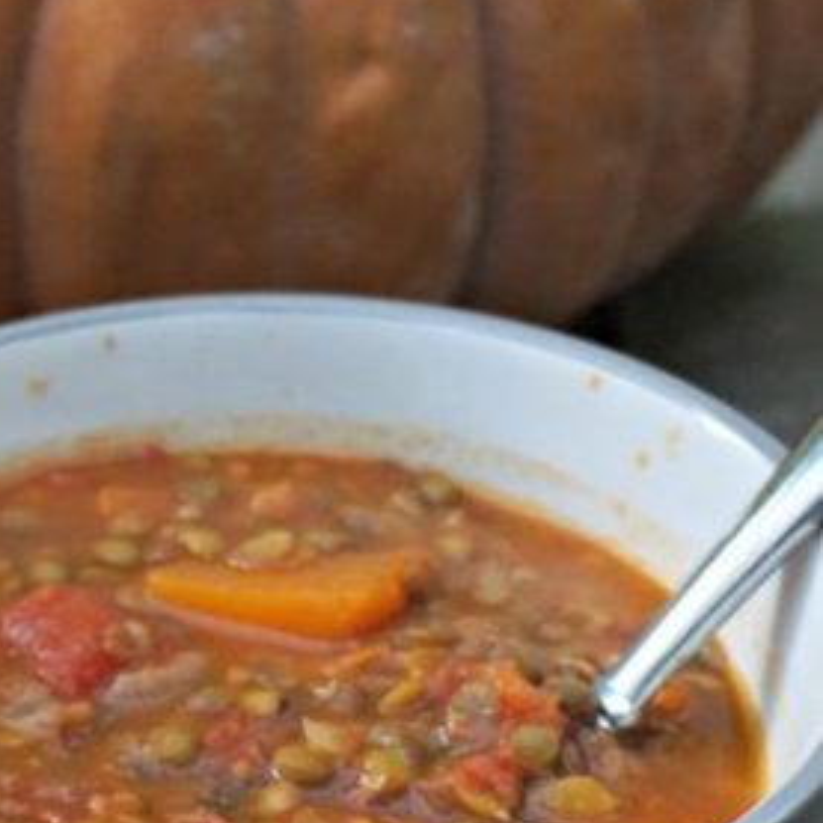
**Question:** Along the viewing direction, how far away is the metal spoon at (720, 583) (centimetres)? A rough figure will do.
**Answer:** 59 cm

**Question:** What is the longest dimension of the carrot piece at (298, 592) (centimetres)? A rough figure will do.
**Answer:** 4 cm

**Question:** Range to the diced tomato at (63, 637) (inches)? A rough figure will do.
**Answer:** 23 in

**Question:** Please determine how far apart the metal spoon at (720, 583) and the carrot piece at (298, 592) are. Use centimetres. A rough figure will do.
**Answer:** 6 cm

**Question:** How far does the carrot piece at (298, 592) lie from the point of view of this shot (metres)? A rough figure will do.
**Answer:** 0.60 m

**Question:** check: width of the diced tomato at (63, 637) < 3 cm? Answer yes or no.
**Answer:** yes

